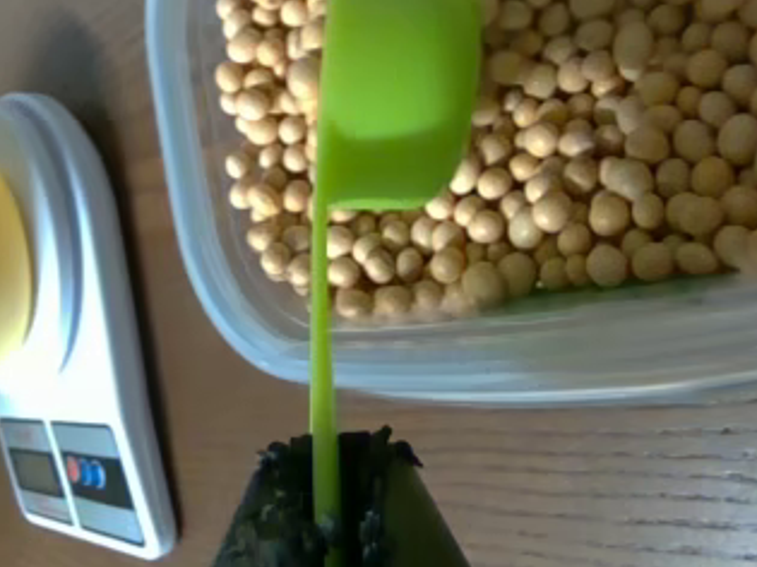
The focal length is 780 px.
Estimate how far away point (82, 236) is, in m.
0.33
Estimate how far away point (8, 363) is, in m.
0.37
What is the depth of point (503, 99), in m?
0.15
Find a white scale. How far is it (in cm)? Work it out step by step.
Pixel: (68, 385)
Edges: (13, 94), (97, 543)
Size in the image = sqrt((97 - 13)**2 + (543 - 94)**2) = 457 px
Real size ~ 21.5 cm
Depth = focal length * real size / size in the image = 780 * 21.5 / 457 = 36.7 cm
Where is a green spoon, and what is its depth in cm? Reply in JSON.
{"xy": [400, 49], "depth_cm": 12.1}
